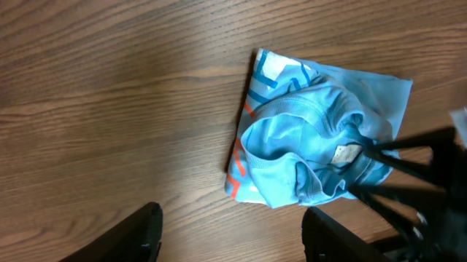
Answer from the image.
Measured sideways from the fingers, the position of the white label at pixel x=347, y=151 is 0.144 m to the right.
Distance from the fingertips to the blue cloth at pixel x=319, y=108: 0.199 m.
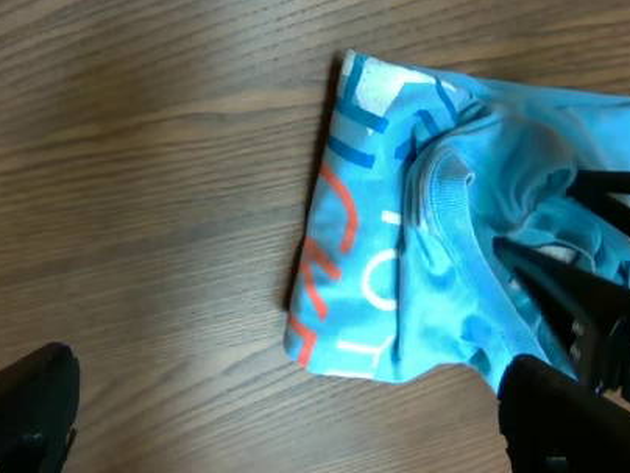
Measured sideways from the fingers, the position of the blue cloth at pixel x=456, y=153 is 0.092 m to the right.
